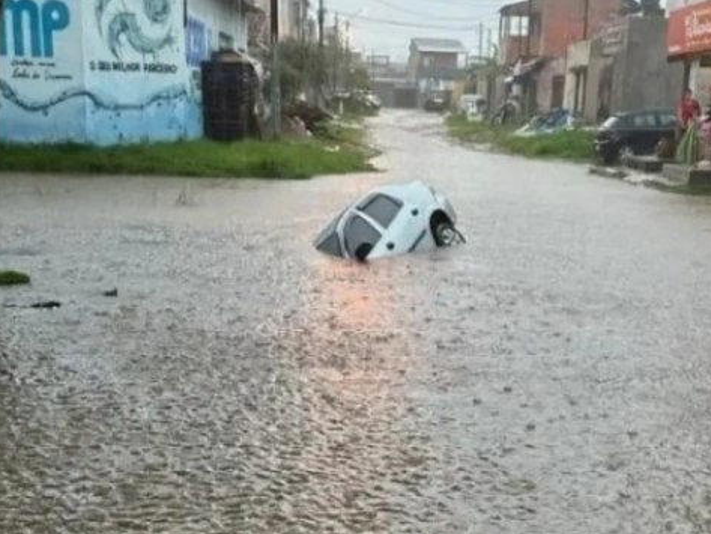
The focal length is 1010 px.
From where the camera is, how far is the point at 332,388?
225 inches

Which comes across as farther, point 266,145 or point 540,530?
point 266,145

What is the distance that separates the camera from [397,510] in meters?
4.03

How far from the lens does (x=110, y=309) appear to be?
300 inches

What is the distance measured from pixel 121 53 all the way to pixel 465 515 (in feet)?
62.8

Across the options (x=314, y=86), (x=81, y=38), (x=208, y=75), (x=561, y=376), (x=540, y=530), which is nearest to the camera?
(x=540, y=530)

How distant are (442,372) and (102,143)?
54.2 ft

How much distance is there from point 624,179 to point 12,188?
13.2 m

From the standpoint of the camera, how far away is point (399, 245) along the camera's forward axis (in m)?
10.7

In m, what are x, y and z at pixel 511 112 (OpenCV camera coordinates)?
(8.34, -8.26, 53.49)

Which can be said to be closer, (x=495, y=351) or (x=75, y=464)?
(x=75, y=464)

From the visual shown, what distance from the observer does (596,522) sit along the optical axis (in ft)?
12.9

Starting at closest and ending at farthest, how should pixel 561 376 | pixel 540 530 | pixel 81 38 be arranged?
1. pixel 540 530
2. pixel 561 376
3. pixel 81 38

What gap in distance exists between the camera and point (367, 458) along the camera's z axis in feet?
15.2

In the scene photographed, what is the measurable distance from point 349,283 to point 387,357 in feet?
8.69

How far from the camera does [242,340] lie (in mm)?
6786

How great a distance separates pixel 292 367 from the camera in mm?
6155

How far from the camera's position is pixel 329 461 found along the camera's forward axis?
4.60 meters

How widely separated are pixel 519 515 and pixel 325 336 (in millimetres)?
3176

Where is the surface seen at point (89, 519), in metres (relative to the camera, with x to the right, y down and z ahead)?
(-1.03, 0.98, 3.93)

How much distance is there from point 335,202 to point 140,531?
12314 mm

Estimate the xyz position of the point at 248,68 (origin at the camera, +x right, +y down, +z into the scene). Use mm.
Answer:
(-2734, -5096, 26131)

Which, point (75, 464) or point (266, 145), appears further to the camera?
point (266, 145)
